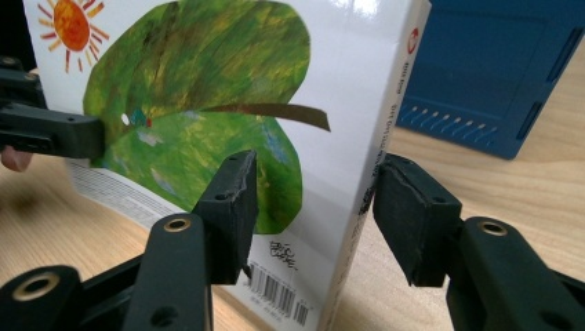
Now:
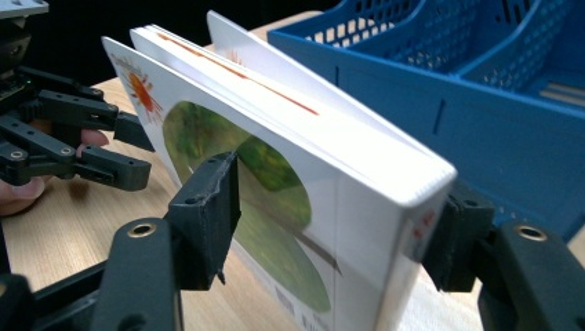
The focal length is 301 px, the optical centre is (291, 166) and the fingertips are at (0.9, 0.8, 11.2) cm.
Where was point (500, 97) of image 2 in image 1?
out of view
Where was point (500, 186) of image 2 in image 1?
[453, 94]
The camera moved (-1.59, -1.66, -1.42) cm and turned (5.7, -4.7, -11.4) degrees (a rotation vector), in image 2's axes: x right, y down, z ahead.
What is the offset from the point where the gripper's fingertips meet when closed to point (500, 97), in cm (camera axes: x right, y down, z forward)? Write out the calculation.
Same point in image 1: out of view, so can't triangulate
Depth ~ 15.3 cm
Right of the camera ~ 10.8 cm
Down from the camera ~ -3.6 cm
From the fingertips = (right, down, depth) - fingertips = (10.8, -3.6, 15.3) - (0.9, 0.8, 11.2) = (9.9, -4.4, 4.1) cm
Would closing now pinch that exact spot? no
